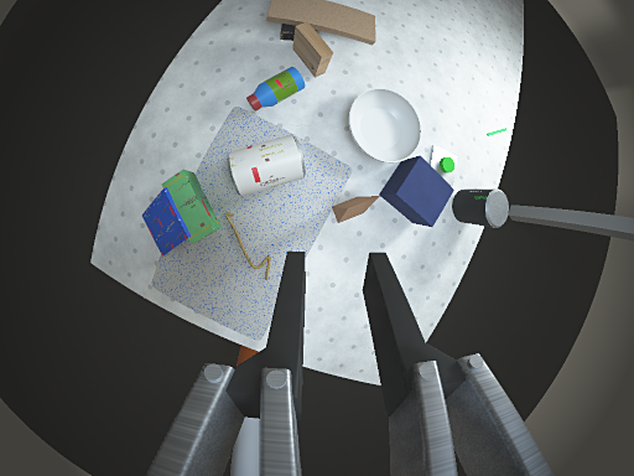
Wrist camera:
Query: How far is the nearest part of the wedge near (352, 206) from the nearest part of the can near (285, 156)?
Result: 70 mm
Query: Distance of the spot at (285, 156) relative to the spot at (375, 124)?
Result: 199 mm
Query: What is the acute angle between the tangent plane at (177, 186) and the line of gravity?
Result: 90°
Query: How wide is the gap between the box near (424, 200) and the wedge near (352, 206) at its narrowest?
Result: 41 mm
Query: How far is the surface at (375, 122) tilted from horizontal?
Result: 0°
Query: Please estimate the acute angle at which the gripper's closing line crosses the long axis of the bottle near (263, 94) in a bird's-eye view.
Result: 35°
